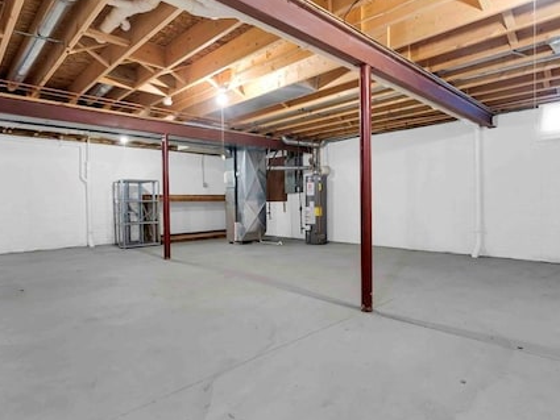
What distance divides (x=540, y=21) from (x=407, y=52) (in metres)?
1.24

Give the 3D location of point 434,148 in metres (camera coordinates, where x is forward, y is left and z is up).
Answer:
(6.19, -2.89, 1.15)

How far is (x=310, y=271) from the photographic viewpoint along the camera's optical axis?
4811 mm

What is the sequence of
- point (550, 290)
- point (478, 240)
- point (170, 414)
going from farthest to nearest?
point (478, 240) → point (550, 290) → point (170, 414)

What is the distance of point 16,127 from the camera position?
288 inches

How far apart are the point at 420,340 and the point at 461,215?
419 centimetres

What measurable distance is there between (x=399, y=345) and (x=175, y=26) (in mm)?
3584

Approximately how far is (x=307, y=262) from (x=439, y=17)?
3.76 meters

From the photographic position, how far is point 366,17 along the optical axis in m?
2.95

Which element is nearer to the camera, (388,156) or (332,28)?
(332,28)

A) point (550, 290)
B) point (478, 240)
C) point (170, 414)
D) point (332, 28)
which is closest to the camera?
point (170, 414)

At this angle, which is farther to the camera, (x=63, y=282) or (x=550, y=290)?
(x=63, y=282)

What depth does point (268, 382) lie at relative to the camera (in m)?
1.95

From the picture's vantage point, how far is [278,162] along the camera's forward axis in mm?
8918

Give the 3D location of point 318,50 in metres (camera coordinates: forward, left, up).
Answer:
(2.80, -0.33, 1.29)

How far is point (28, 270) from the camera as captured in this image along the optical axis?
18.5ft

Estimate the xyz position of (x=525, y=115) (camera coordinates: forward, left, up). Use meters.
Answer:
(4.99, -3.84, 1.49)

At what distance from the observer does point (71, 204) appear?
8.25m

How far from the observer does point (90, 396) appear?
1952mm

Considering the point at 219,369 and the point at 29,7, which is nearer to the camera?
the point at 219,369

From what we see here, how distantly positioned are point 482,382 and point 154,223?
25.8 ft

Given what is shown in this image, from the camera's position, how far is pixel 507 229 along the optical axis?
5218 millimetres

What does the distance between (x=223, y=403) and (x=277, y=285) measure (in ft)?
7.72
